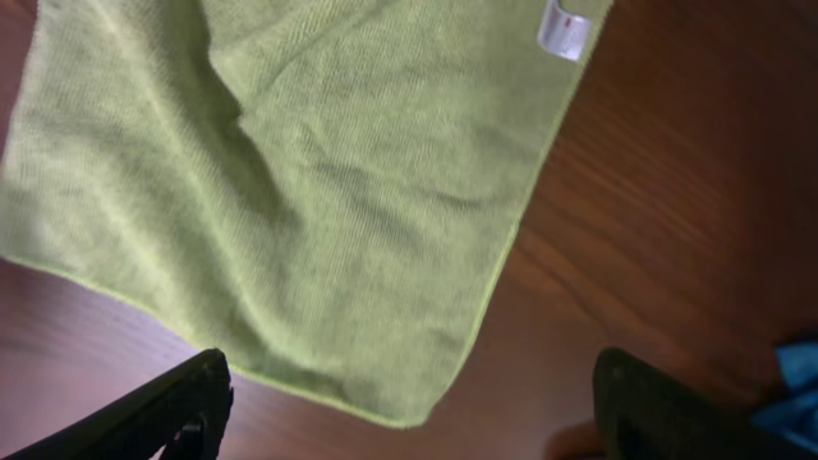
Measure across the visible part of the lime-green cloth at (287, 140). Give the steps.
Actual size ≈ 28.1 cm
Edge pixels: (30, 51), (518, 220)
Size in the image = √((518 - 30)² + (220 - 51)²) = 516 px
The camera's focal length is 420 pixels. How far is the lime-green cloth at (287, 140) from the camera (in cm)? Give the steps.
Distance from the camera = focal length × actual size / size in the image = 420 × 28.1 / 516 = 22.9 cm
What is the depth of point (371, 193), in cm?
24.5
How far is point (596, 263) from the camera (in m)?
0.268
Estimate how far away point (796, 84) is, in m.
0.243
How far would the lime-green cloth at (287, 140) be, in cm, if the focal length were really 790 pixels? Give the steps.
Distance from the camera = focal length × actual size / size in the image = 790 × 28.1 / 516 = 43.0 cm
